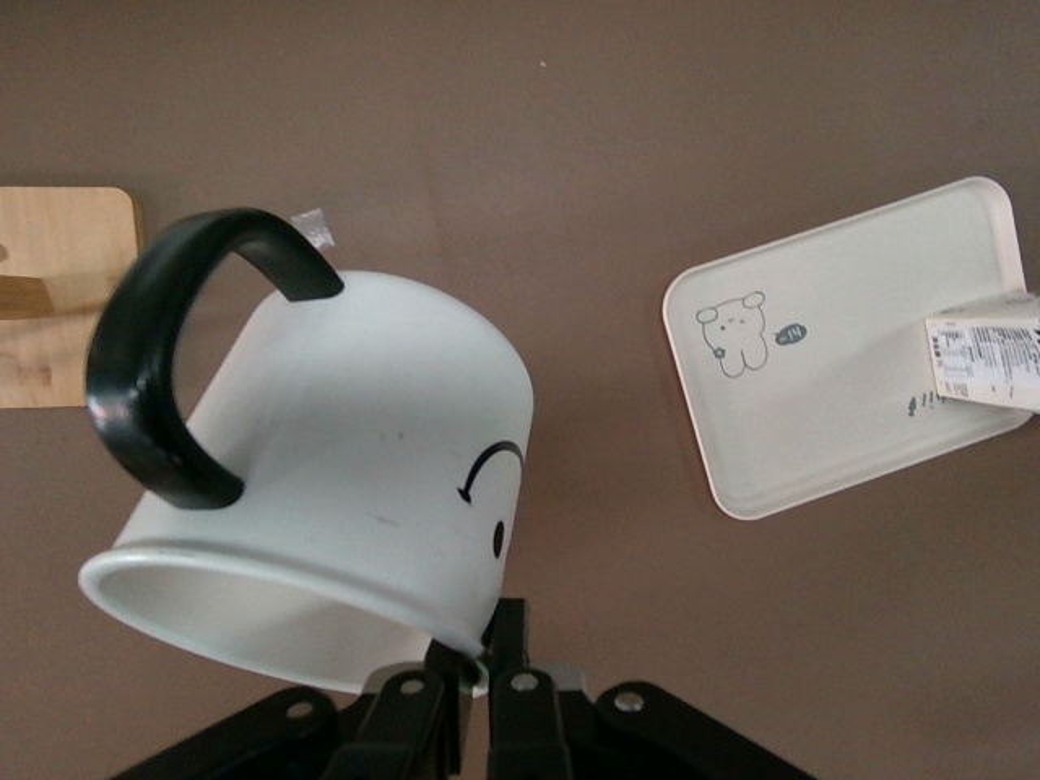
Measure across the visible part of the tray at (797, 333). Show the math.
Physical span ≈ 22.0 cm
Edges: (822, 227), (900, 467)
Span in the image = √((900 - 822)² + (467 - 227)²) = 252 px
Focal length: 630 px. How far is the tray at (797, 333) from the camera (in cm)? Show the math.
Depth = focal length × physical span / span in the image = 630 × 22.0 / 252 = 55.0 cm
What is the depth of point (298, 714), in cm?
10.7
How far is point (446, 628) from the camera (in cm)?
12.7
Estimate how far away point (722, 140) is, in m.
0.499
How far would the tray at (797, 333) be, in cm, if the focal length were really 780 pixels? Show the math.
Depth = focal length × physical span / span in the image = 780 × 22.0 / 252 = 68.1 cm
